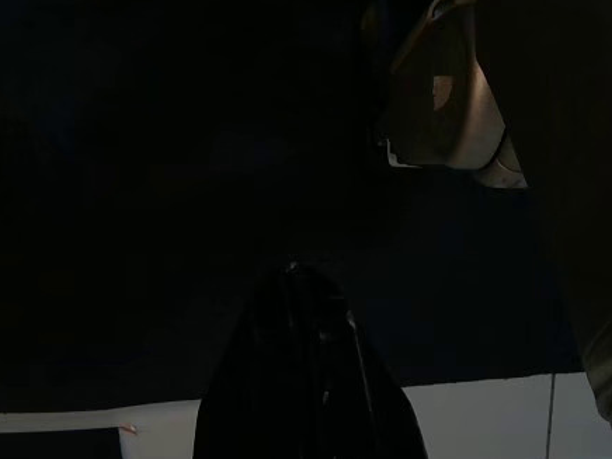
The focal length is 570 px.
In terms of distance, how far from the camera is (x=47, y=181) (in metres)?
0.49

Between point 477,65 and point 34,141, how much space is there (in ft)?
1.28

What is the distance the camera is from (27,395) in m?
0.53

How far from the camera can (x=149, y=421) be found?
55.7cm

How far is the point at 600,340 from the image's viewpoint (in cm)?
13.4

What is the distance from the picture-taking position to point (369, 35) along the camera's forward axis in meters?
0.48

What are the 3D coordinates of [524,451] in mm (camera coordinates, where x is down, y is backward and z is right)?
(236, -622, 231)

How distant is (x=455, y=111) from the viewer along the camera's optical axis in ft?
0.82

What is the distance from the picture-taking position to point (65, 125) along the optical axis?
18.74 inches

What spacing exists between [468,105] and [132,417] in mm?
460

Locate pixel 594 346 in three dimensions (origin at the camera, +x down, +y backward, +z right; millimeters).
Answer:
(27, -135, 66)

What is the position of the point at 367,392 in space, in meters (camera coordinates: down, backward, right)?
(0.022, -0.077, 0.008)

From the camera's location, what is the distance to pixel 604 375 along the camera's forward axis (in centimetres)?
13.2

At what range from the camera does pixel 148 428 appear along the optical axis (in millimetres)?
558

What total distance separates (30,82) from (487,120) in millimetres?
388
